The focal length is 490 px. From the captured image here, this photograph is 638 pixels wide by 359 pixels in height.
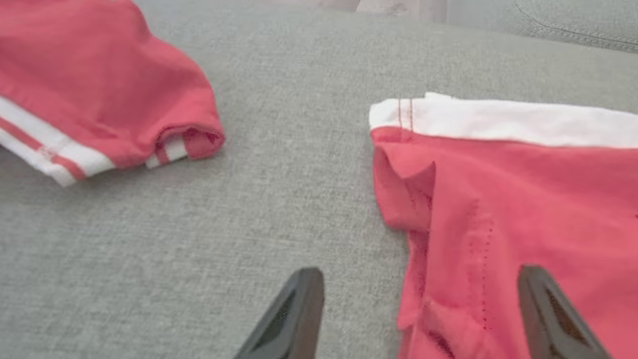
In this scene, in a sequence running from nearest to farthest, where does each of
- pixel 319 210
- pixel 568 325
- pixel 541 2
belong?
pixel 568 325, pixel 319 210, pixel 541 2

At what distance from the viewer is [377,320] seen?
0.14 m

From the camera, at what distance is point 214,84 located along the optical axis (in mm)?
250

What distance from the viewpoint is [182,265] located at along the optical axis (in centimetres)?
15.9

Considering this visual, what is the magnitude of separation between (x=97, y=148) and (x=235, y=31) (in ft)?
0.50

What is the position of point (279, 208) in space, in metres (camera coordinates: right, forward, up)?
(-0.013, 0.177, -0.010)

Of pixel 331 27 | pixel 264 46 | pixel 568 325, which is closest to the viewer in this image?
pixel 568 325

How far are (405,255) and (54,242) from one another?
110mm

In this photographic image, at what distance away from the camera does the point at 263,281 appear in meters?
0.15

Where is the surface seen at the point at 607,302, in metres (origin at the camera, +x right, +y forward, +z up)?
(0.081, 0.124, -0.034)

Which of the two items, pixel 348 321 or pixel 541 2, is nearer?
pixel 348 321

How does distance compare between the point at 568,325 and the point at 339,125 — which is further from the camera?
the point at 339,125

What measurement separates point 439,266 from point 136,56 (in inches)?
5.17

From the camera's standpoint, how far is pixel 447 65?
0.28 meters

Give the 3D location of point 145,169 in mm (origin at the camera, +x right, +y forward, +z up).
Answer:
(-61, 195, 3)

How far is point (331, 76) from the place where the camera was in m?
0.26

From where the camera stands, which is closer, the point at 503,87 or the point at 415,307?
the point at 415,307

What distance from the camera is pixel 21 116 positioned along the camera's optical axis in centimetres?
18.7

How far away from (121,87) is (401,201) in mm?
105

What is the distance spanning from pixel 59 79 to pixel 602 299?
19.1cm

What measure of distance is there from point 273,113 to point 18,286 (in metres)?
0.11

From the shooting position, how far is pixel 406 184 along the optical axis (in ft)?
0.56

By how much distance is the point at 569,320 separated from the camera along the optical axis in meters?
0.08
